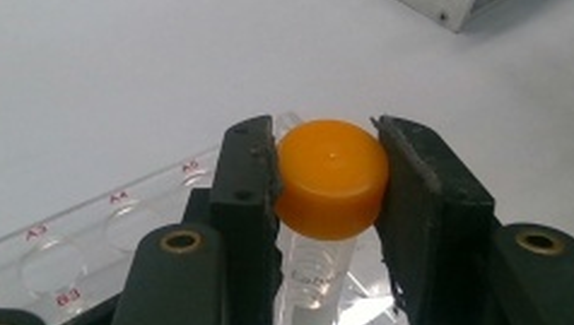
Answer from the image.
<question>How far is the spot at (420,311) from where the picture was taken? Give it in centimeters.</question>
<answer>8.2 cm</answer>
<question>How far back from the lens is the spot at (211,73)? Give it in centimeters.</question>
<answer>31.1 cm</answer>
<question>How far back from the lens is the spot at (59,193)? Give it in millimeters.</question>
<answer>242 mm</answer>
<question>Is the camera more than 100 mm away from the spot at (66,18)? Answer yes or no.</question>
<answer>yes</answer>
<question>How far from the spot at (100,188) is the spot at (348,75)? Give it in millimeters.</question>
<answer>160 mm</answer>
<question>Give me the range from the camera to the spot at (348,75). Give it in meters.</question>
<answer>0.320 m</answer>
